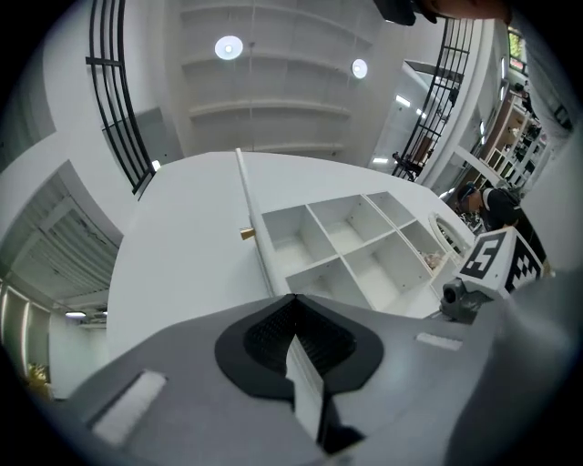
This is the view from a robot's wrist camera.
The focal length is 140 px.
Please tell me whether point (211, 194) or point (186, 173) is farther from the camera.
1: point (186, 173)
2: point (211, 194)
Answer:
1
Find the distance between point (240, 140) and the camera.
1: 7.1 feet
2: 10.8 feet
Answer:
2
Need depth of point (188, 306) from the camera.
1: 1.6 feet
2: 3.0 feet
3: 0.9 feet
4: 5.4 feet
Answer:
1
